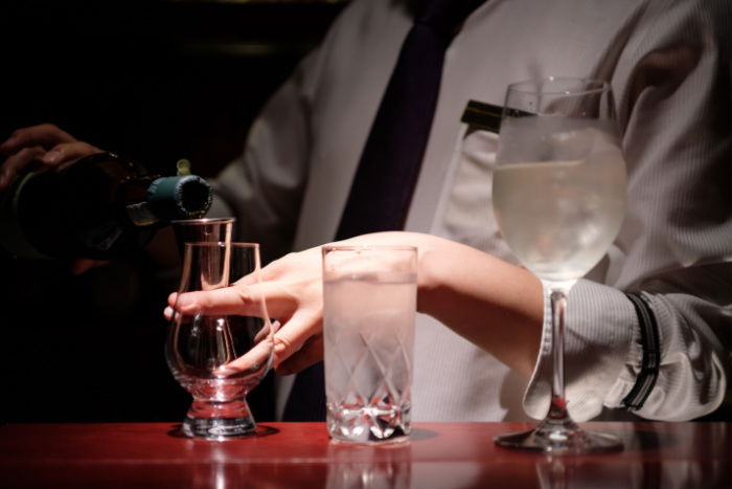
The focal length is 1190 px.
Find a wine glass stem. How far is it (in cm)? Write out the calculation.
Pixel: (557, 352)
Edge pixels: (556, 286), (557, 420)
Size in pixels = √((557 - 556)² + (420 - 286)²) = 134 px
Real size ≈ 7.2 cm
Distance = focal length · real size / size in pixels = 1190 · 7.2 / 134 = 63.9 cm
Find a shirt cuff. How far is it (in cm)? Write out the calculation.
Pixel: (589, 353)
Edge pixels: (541, 418), (617, 290)
Size in pixels = √((617 - 541)² + (418 - 290)²) = 149 px
Real size ≈ 10.4 cm
Distance = focal length · real size / size in pixels = 1190 · 10.4 / 149 = 83.1 cm
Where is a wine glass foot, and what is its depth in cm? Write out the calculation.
Pixel: (559, 440)
Edge pixels: (495, 438), (621, 442)
Size in pixels = √((621 - 495)² + (442 - 438)²) = 126 px
Real size ≈ 6.7 cm
Distance = focal length · real size / size in pixels = 1190 · 6.7 / 126 = 63.3 cm
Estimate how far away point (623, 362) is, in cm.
83.1
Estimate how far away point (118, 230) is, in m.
0.944
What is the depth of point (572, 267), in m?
0.648
